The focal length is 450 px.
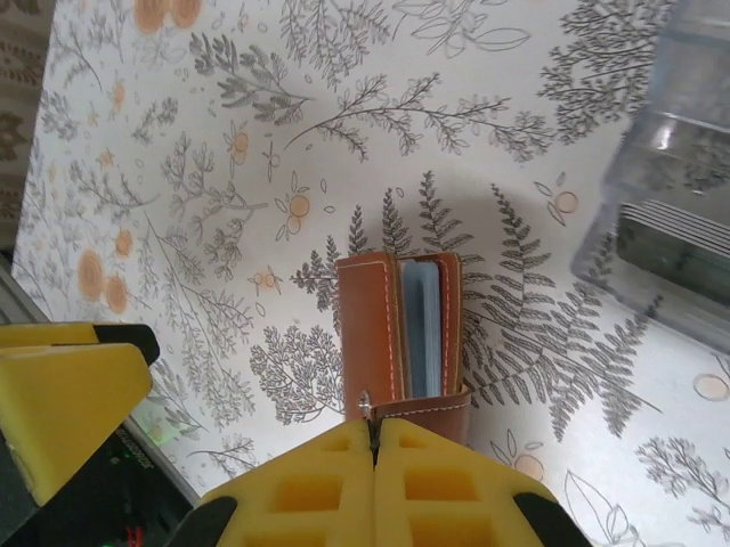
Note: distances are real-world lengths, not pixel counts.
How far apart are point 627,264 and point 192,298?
0.768ft

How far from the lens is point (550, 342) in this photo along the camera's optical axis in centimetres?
16.1

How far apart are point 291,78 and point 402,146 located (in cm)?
7.8

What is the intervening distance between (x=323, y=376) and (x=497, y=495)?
164mm

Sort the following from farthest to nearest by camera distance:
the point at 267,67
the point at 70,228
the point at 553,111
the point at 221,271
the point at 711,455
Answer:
the point at 70,228 → the point at 221,271 → the point at 267,67 → the point at 553,111 → the point at 711,455

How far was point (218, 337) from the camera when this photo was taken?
0.860 feet

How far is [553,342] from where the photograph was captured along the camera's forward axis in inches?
6.33

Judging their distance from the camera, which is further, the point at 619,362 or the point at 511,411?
the point at 511,411

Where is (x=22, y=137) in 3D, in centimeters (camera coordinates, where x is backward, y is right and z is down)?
(-44.0, -34.6, -13.6)

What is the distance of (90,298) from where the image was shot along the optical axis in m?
0.345

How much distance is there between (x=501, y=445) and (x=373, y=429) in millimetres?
108

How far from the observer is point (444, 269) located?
15.3cm

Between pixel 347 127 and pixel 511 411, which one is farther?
pixel 347 127

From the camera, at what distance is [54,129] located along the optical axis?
37.5 cm

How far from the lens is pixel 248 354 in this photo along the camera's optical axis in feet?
0.816

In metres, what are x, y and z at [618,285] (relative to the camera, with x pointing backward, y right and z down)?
(-0.149, 0.084, 0.004)

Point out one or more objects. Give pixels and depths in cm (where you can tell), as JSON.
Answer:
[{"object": "card holder", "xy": [371, 331], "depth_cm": 14.9}, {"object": "clear plastic tray", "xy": [673, 217]}]

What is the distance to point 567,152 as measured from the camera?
0.157m
